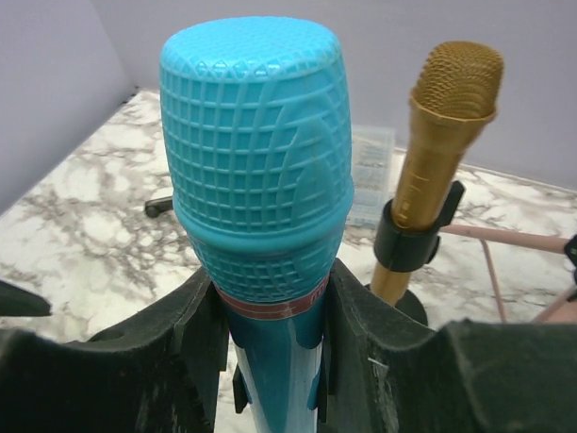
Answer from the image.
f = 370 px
[request] Range to the surface at (479, 360)?
[reply] 31 millimetres.
[request] does the surface at (247, 423) sit further than 900 millimetres away from the lens
[reply] No.
[request] How far does the camera sit from the surface at (210, 96)?
[reply] 64 millimetres.
[request] The surface at (211, 414) vs the surface at (74, 333), which is nearer the lens?
[reply] The surface at (211, 414).
[request] Is the surface at (23, 93) in front of the surface at (402, 85), as seen from the camera?
[reply] No.
